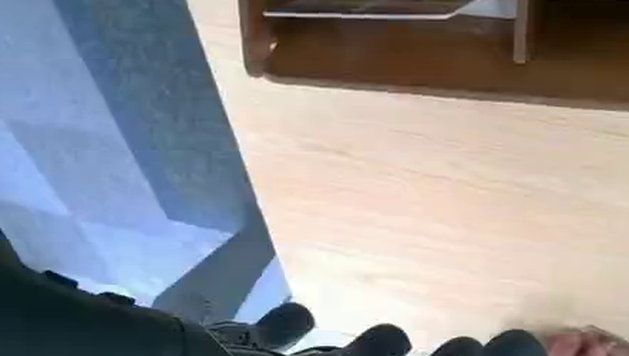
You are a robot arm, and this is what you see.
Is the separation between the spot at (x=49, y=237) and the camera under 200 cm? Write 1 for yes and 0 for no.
0
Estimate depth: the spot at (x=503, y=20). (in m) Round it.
0.22 m
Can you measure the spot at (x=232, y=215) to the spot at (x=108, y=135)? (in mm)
436 mm
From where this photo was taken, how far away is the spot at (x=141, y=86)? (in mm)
1684 mm
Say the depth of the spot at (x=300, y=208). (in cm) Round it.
53 cm
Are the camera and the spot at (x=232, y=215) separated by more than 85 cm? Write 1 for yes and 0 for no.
1
